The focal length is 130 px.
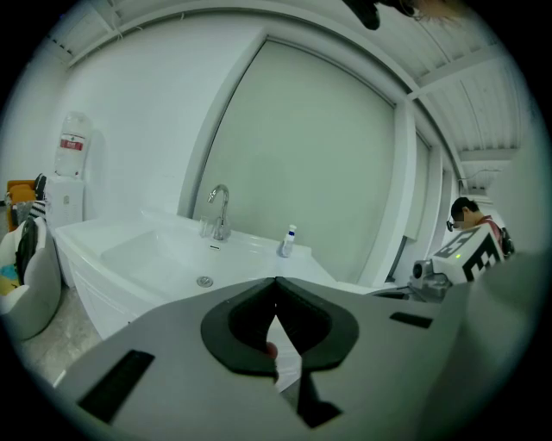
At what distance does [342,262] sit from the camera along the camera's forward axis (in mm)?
1020

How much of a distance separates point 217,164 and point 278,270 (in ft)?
2.197

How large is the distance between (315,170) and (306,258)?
576mm

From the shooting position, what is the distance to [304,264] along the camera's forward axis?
1.970 ft

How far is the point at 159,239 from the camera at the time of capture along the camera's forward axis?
17.84 inches

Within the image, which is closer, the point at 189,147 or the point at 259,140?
the point at 189,147

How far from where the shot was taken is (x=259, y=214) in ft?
2.642

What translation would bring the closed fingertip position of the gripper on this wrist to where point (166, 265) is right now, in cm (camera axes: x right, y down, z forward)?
(-45.3, 14.0, 31.3)

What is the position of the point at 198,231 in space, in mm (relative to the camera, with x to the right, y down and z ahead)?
(-356, 60, 557)

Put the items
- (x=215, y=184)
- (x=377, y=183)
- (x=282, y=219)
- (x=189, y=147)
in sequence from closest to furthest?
1. (x=189, y=147)
2. (x=215, y=184)
3. (x=282, y=219)
4. (x=377, y=183)

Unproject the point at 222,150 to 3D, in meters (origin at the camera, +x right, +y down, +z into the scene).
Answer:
(-0.313, -0.412, 0.699)

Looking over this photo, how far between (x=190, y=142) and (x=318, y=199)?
0.841 m

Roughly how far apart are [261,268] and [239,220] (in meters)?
0.352

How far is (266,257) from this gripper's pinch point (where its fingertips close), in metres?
0.512

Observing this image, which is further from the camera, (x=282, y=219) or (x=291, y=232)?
(x=282, y=219)

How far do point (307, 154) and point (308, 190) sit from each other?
246 millimetres

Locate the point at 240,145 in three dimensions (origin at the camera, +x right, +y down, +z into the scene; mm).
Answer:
(-211, -442, 716)

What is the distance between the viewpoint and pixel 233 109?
66.6 centimetres

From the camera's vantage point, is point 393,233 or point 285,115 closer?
point 285,115

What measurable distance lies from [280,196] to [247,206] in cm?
21.4

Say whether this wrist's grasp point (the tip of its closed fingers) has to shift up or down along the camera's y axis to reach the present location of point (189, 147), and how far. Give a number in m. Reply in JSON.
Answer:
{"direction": "up", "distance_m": 0.408}

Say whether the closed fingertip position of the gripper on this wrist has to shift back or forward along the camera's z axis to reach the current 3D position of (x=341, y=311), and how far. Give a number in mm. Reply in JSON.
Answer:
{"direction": "back", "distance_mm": 61}

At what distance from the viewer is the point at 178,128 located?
1.638 feet

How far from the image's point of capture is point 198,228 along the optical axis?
0.570 metres

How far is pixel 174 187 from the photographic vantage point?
21.68 inches

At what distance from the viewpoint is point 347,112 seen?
81.9 centimetres

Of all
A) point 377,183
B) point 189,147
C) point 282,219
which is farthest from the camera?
point 377,183
